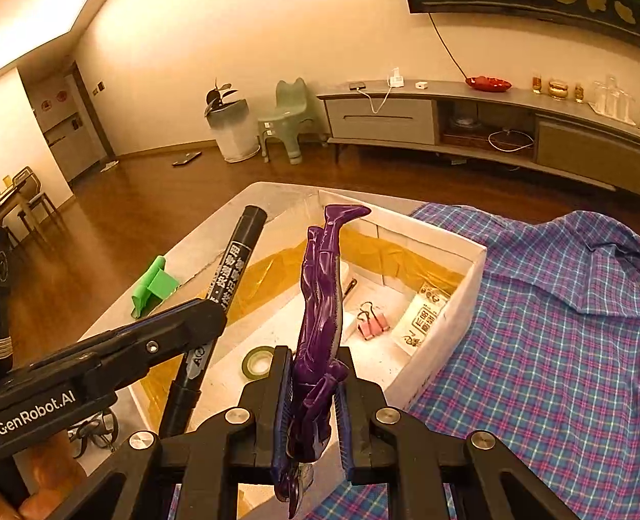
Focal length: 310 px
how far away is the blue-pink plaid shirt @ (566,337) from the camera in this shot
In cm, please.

The blue-pink plaid shirt @ (566,337) sits about 27.9 centimetres away.

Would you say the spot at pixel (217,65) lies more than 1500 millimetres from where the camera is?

yes

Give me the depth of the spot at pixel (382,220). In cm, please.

Depth: 33.6 centimetres.

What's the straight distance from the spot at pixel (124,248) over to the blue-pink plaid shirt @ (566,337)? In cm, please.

Around 215.5 centimetres.

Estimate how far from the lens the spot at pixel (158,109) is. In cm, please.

291.9 centimetres.

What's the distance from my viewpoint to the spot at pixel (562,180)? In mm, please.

Roughly 1251 millimetres from the viewpoint.

